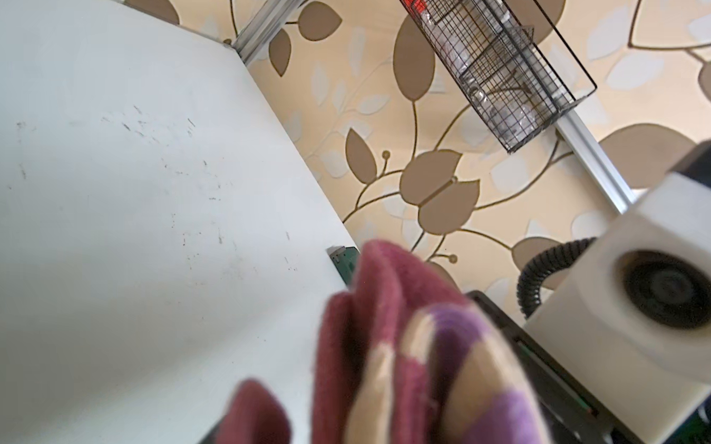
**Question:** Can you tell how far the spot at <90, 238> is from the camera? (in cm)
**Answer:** 32 cm

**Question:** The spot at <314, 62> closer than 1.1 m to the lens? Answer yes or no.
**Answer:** yes

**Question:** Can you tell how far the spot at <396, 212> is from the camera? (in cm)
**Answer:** 71 cm

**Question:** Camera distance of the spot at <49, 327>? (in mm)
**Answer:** 262 mm

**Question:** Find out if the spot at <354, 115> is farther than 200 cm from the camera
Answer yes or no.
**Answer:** no

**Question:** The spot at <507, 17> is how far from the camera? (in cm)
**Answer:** 54 cm

